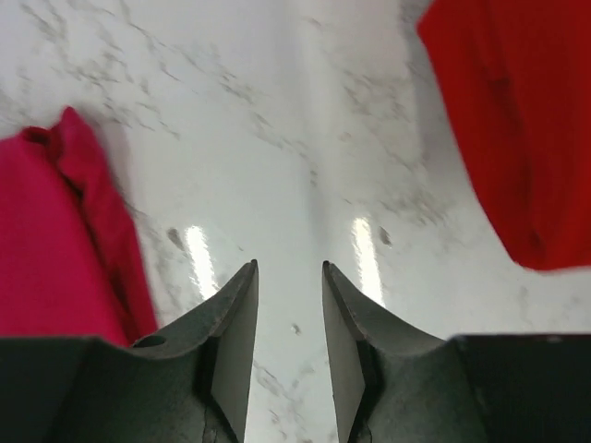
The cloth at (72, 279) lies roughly 13.2cm from the fingertips.
